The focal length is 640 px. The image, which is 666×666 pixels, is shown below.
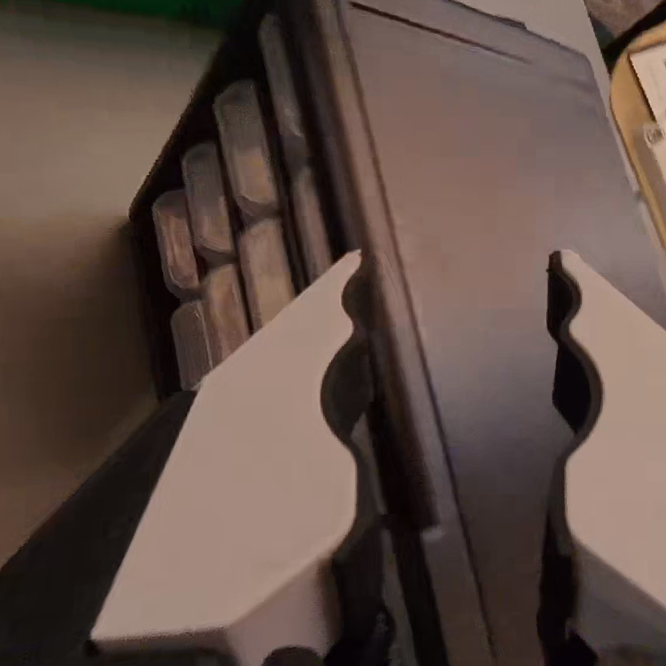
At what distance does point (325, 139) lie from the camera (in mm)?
204

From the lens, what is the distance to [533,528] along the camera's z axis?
0.610 ft

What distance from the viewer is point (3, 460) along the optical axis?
334 mm

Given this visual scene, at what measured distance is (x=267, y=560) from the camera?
0.237 feet

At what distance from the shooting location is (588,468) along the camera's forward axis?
0.247 feet

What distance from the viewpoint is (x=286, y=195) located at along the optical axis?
0.824ft

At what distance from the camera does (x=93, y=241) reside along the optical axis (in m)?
0.383

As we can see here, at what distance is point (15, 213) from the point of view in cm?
37.0

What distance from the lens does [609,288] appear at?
0.108 meters
